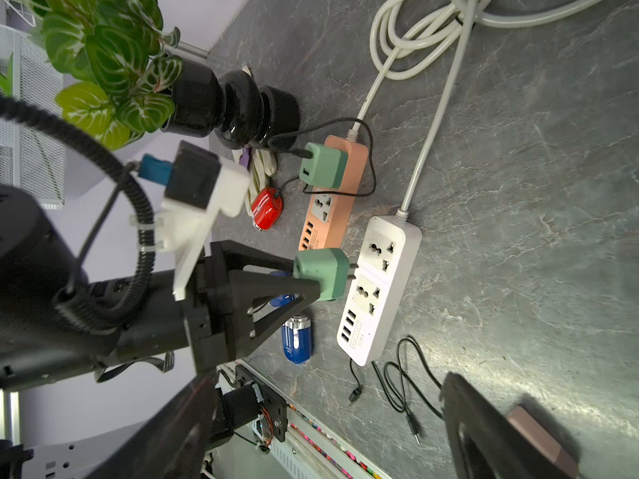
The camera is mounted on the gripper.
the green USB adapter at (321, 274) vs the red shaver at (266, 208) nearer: The green USB adapter.
